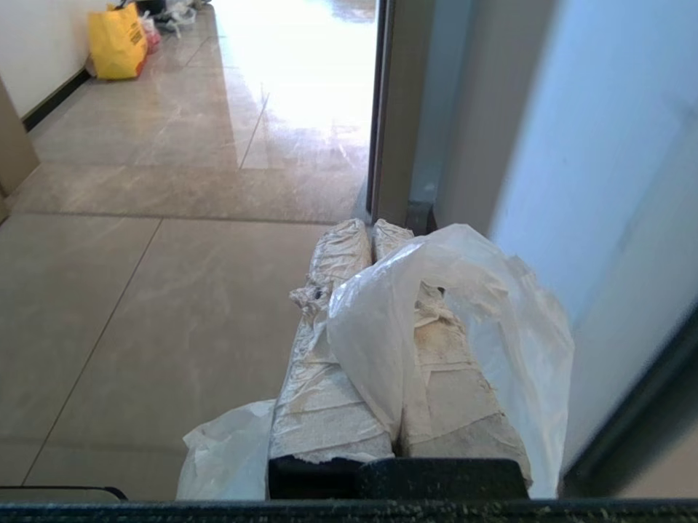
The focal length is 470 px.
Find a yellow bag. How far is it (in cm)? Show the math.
Position in the image: (113, 27)
Edge pixels: (90, 49), (144, 37)
Apparent size = sqrt((144 - 90)^2 + (49 - 37)^2) = 55 px
Real size: about 22.8 cm
Distance from the camera = focal length * real size / apparent size = 470 * 22.8 / 55 = 194.8 cm
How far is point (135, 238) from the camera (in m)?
1.176
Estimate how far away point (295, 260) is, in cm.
111.7
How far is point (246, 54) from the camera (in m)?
2.166
